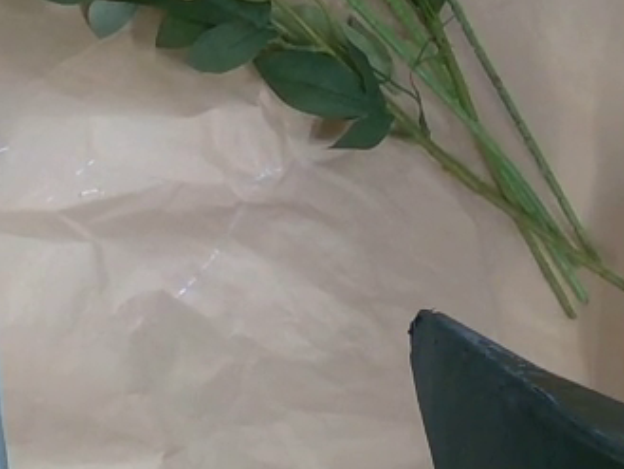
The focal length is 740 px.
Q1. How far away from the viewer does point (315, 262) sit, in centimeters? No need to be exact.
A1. About 37 centimeters

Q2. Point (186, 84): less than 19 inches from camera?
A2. Yes

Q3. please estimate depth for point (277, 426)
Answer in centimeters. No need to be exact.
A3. About 35 centimeters

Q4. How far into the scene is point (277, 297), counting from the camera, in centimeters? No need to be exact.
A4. About 36 centimeters

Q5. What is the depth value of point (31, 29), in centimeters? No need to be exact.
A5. About 31 centimeters

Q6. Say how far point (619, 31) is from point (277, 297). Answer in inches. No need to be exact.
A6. About 13 inches

